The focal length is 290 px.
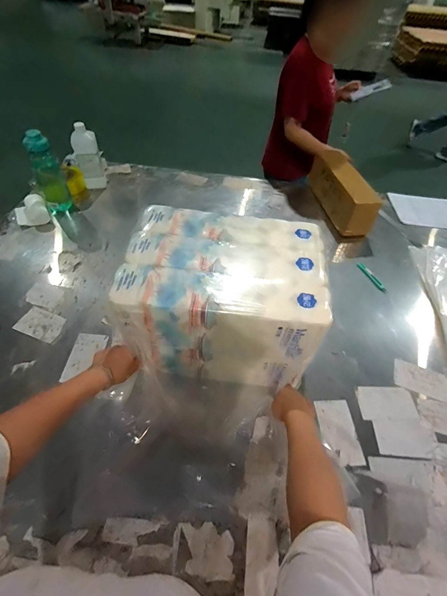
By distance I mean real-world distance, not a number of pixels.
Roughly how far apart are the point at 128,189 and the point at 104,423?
3.099 feet

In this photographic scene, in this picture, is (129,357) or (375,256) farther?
(375,256)

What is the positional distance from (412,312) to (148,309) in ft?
2.470

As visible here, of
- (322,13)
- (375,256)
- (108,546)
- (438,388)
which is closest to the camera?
(108,546)

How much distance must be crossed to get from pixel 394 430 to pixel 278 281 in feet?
1.397

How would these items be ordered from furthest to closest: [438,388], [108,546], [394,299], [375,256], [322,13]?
[322,13] → [375,256] → [394,299] → [438,388] → [108,546]

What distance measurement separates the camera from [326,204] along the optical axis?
1.122 metres

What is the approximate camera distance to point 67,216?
103.5cm

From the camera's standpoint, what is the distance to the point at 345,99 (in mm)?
1345

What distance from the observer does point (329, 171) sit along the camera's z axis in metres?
1.092

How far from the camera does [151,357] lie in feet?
2.001

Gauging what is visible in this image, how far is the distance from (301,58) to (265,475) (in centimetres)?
143.2

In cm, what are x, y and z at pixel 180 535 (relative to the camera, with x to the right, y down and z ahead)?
(-7.3, 40.0, 48.7)

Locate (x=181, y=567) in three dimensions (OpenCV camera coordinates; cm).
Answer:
(-6.8, 43.2, 46.4)

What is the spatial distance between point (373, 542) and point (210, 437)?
328mm

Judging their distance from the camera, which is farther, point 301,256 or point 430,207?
point 430,207

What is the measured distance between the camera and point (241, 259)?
0.559m

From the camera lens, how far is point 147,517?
50.8cm

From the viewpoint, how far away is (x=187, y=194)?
122.1 centimetres

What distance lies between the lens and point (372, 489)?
546mm

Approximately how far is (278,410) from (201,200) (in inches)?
36.69

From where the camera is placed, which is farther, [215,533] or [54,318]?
[54,318]

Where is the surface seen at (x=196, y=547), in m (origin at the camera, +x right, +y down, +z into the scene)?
(-0.045, 0.414, 0.480)
